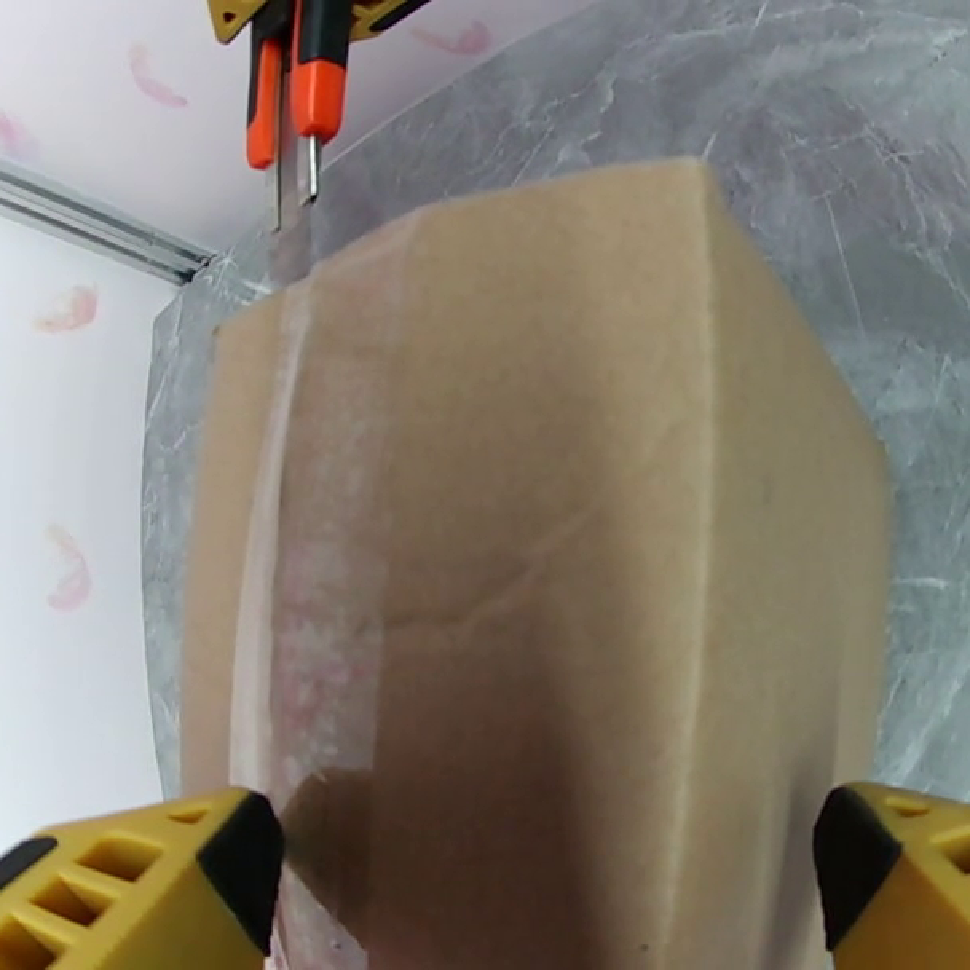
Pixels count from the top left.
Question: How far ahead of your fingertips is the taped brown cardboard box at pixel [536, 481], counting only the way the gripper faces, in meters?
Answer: 0.020 m.

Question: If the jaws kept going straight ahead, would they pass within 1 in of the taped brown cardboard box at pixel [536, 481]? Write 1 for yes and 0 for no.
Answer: 0

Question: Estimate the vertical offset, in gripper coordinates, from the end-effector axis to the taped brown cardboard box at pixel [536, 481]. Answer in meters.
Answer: Up 0.047 m.

